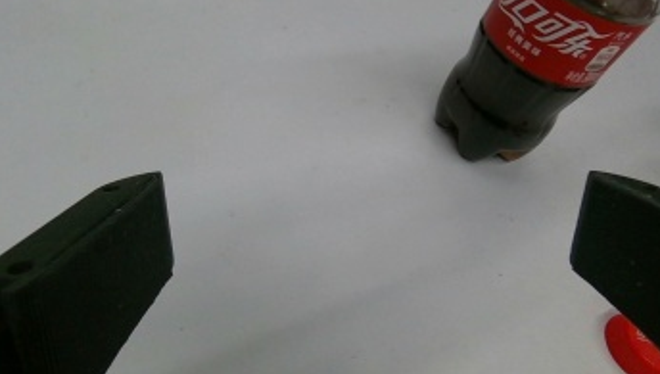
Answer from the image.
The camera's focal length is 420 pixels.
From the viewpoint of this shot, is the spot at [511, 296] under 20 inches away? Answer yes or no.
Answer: yes
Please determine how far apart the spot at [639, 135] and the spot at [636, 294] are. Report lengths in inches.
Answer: approx. 10.5 inches
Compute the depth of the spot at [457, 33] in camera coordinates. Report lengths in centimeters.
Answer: approx. 30.2 centimeters
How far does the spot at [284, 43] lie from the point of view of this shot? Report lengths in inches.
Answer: approx. 10.0 inches
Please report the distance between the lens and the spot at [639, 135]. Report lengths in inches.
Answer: approx. 11.2 inches
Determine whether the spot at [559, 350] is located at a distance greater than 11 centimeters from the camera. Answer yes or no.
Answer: yes
